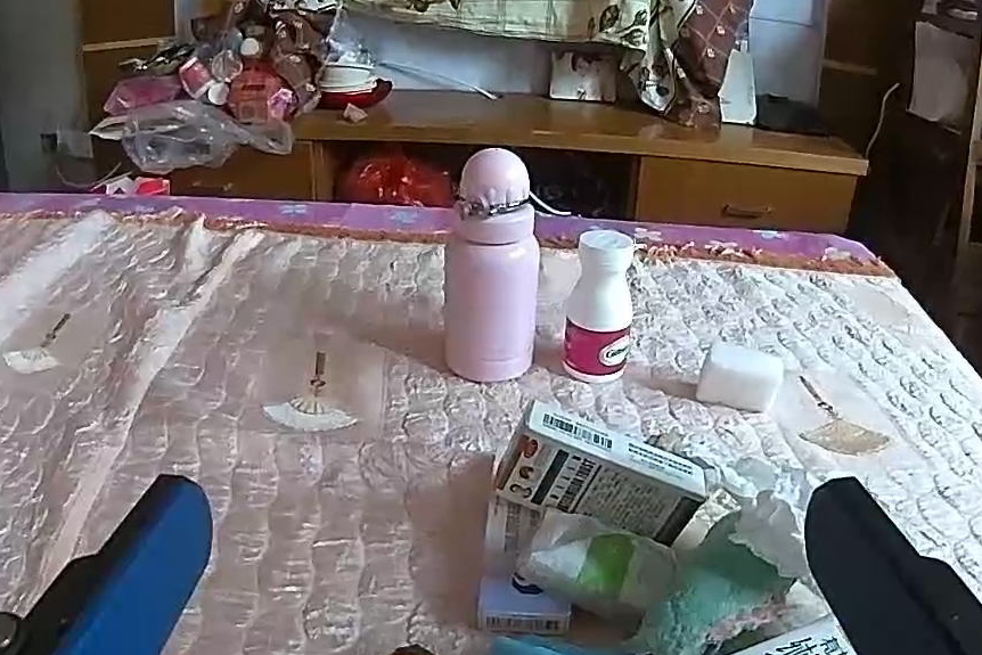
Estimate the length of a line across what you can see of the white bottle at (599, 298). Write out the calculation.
True size ~ 11.3 cm
Opposite edges: (594, 381), (604, 229)
Size in the image = sqrt((604 - 594)**2 + (381 - 229)**2) = 152 px
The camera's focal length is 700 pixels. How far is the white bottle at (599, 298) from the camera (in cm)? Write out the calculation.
Distance = focal length * true size / size in the image = 700 * 11.3 / 152 = 52.0 cm
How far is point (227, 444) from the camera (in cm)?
42.8
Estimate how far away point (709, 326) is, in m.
0.61
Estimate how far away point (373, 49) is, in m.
1.72
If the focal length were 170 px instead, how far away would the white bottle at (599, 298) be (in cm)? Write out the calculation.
Distance = focal length * true size / size in the image = 170 * 11.3 / 152 = 12.6 cm
